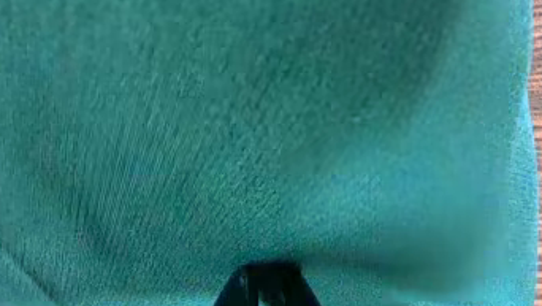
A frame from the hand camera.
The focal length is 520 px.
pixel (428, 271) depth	4.5 inches.
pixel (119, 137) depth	4.2 inches.
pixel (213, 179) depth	4.2 inches.
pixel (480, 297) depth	4.7 inches.
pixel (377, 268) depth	4.5 inches.
